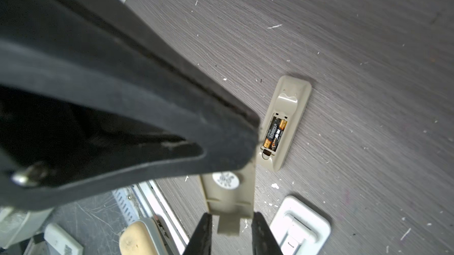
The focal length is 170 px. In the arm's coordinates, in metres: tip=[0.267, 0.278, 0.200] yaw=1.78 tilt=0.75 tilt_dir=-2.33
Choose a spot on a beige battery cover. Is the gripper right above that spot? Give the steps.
Beige battery cover: at (229, 198)
Where the gripper would land: (231, 220)
Error right in the picture ≈ 0.005 m
Error up in the picture ≈ 0.015 m
Picture right, in the arm's axes = (cos(yaw), sin(yaw)) = (cos(1.78), sin(1.78)) = (-0.208, 0.978)
Picture up, in the arm's axes = (-sin(yaw), cos(yaw)) = (-0.978, -0.208)
Move = error right × picture right + error up × picture up = 0.005 × (-0.208, 0.978) + 0.015 × (-0.978, -0.208) = (-0.016, 0.002) m
New position = tip + move = (0.267, 0.278) + (-0.016, 0.002) = (0.251, 0.280) m
Length of the move = √((-0.016)² + 0.002²) = 0.016 m
Lined up (within 0.02 m)? 0.016 < 0.02, so yes
